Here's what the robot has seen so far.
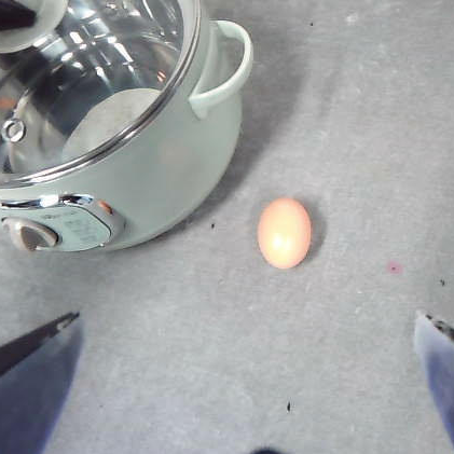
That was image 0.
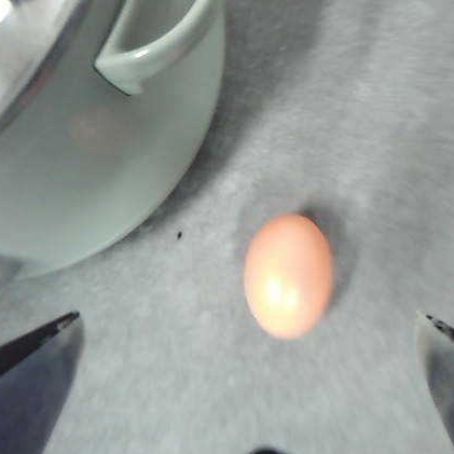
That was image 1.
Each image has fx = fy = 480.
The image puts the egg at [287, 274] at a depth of 223 millimeters.
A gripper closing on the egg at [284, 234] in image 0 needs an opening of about 43 millimeters.
